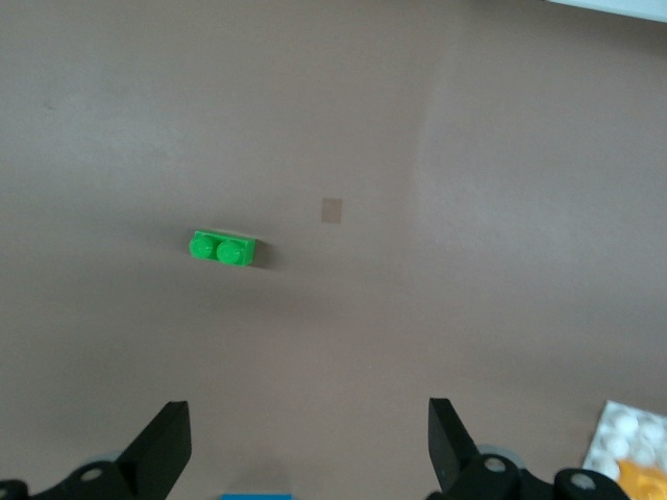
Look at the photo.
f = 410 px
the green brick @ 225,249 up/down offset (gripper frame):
Up 4.3cm
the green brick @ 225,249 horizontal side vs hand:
Left
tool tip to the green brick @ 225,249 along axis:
29.1cm
